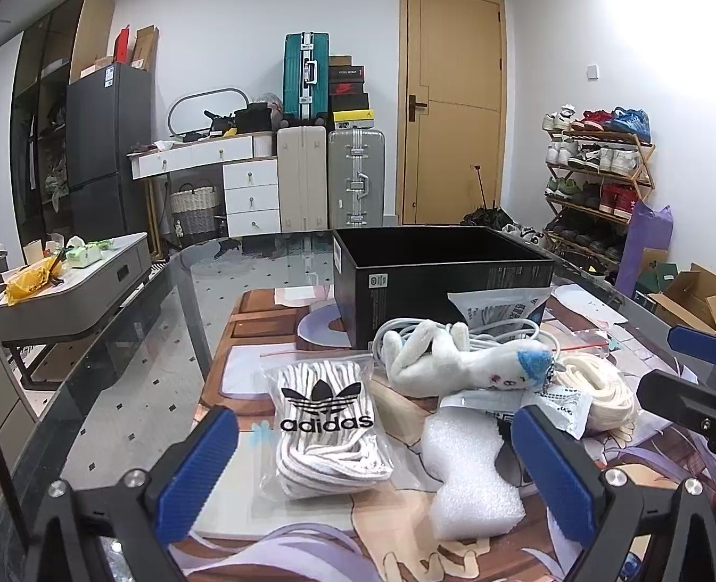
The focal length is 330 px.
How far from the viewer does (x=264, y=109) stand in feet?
5.669

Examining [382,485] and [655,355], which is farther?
[655,355]

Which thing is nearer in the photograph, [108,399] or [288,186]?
[108,399]

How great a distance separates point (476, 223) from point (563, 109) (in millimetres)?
1071

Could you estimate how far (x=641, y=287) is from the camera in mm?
1021

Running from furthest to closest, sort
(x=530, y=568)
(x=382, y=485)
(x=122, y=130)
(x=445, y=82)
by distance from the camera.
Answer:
(x=445, y=82) > (x=122, y=130) > (x=382, y=485) > (x=530, y=568)

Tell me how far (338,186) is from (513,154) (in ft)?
5.163

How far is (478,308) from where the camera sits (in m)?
0.196

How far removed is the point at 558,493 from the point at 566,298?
352 millimetres

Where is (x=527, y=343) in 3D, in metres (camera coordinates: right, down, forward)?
(0.080, 0.024, 0.139)

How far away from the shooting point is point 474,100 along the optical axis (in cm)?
220.0

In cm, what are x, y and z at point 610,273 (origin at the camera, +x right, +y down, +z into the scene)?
(123.9, -11.0, 125.8)

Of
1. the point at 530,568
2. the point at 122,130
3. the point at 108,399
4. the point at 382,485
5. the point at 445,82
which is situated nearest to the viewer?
the point at 530,568

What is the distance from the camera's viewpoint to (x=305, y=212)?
1965mm

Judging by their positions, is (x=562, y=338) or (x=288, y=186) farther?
(x=288, y=186)

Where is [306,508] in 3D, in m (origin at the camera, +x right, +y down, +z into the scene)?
(-0.026, 0.102, 0.128)

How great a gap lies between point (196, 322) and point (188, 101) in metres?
2.308

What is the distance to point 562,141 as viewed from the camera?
1.456m

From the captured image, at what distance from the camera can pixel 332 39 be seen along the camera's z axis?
6.153ft

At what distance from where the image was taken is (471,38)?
1.949 meters

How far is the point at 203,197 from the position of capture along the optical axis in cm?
185.5

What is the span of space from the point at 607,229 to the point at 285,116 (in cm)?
196.3

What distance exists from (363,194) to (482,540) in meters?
1.955
